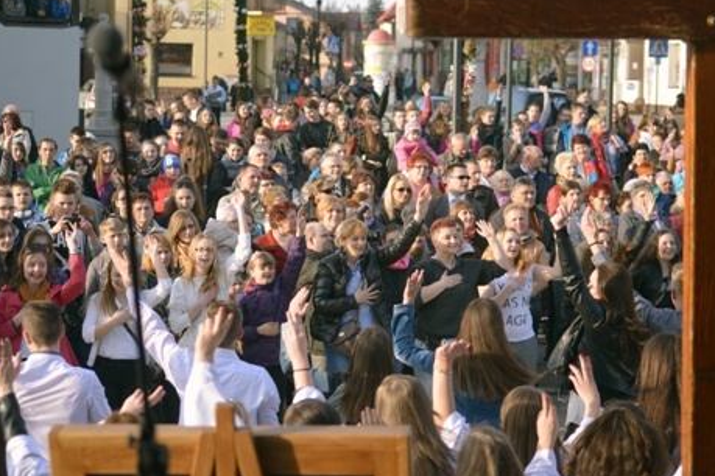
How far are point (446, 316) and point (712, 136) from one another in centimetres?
725

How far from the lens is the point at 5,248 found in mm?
10492

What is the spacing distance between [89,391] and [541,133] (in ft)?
58.5

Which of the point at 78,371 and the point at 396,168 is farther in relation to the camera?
the point at 396,168

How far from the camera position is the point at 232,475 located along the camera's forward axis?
3.32 metres

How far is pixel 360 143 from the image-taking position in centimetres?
1942

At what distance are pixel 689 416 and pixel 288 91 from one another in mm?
54732

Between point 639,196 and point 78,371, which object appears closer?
point 78,371

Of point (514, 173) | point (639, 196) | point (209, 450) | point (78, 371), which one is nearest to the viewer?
point (209, 450)

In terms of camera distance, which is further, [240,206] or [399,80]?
[399,80]

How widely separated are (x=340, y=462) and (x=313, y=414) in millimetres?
2734

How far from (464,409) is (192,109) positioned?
18509 mm

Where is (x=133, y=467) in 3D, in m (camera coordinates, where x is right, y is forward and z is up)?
(-0.44, 3.36, -0.45)

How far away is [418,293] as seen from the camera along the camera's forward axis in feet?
34.1

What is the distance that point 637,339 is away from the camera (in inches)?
373

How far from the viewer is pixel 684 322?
3.72m

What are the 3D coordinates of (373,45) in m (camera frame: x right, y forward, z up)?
(0.56, 61.73, 6.97)

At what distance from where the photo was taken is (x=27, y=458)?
5700 millimetres

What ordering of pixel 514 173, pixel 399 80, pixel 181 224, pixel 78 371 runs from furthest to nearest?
pixel 399 80 > pixel 514 173 > pixel 181 224 > pixel 78 371

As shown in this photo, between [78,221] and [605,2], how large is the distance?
8388 mm

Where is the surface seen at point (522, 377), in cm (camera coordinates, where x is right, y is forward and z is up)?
(85, 882, -72)

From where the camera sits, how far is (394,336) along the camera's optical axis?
32.2 ft

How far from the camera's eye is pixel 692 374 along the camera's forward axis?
368 centimetres
